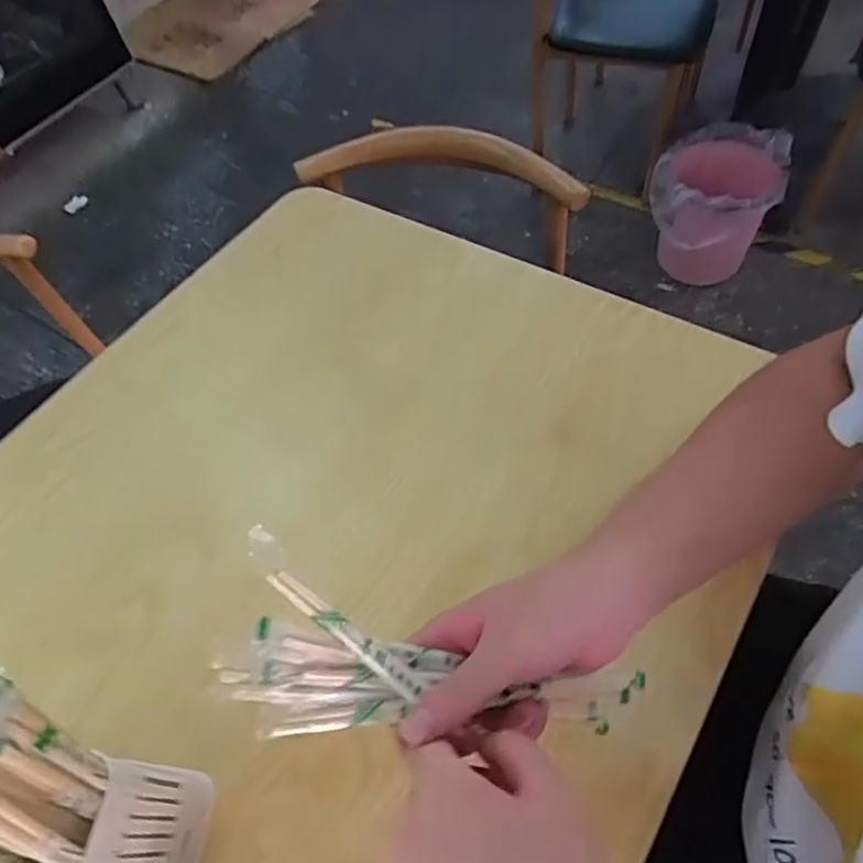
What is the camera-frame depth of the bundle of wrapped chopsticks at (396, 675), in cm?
32.7
